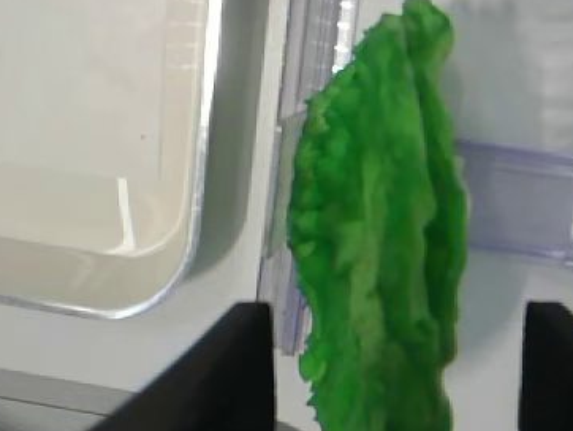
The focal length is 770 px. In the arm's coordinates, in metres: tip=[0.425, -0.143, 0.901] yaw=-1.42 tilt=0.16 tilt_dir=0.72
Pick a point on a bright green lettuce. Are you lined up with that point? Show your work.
Bright green lettuce: pixel (369, 300)
Spot straight below the gripper: (410, 274)
Error right in the picture ~ -0.009 m
Error up in the picture ~ -0.007 m
Picture right, in the arm's axes = (cos(yaw), sin(yaw)) = (cos(-1.42), sin(-1.42)) = (0.150, -0.989)
Picture up, in the arm's axes = (-sin(yaw), cos(yaw)) = (0.989, 0.150)
Move = error right * picture right + error up * picture up = -0.009 * (0.150, -0.989) + (-0.007) * (0.989, 0.150) = (-0.008, 0.008) m
Goal = tip + move = (0.425, -0.143) + (-0.008, 0.008) = (0.417, -0.135) m
Length of the move = sqrt((-0.008)**2 + 0.008**2) = 0.011 m
Lined up (within 0.02 m)? 0.011 < 0.02, so yes
